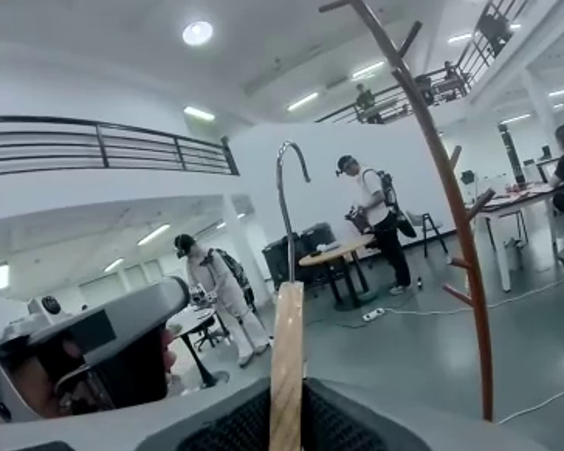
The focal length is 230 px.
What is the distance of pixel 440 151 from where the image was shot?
458mm

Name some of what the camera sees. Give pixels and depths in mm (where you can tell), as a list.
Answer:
- metal hook (282,180)
- wooden hanger (287,312)
- pegs (465,259): 457 mm

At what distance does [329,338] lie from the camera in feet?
7.58

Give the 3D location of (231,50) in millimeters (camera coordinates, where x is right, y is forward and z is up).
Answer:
(-1354, 5764, 4799)

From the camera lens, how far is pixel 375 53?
7.25 meters

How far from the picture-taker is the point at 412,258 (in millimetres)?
3719

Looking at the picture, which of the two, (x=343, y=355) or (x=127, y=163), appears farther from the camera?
(x=127, y=163)

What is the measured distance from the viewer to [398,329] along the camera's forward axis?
6.297ft

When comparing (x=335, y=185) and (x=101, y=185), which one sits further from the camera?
(x=335, y=185)

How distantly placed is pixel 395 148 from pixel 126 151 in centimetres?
492.1

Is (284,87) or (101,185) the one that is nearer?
(101,185)

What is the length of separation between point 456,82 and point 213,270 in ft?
24.71

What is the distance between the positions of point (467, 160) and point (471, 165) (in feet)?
0.61

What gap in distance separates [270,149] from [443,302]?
4.56 metres

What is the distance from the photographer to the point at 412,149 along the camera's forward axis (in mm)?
4260

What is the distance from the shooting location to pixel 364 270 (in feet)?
13.71

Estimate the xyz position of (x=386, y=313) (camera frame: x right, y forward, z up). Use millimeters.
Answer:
(1142, 2294, -935)

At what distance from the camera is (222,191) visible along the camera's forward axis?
5.00 m
